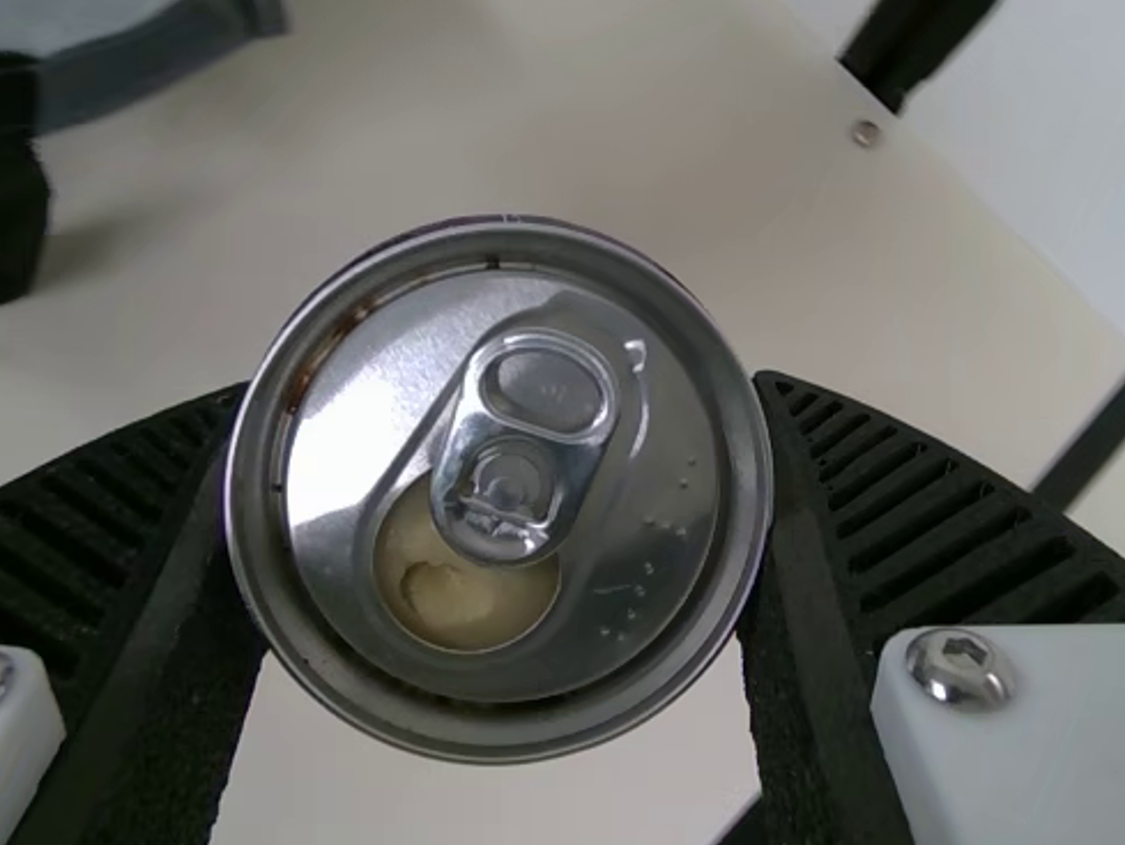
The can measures 5.4 cm across.
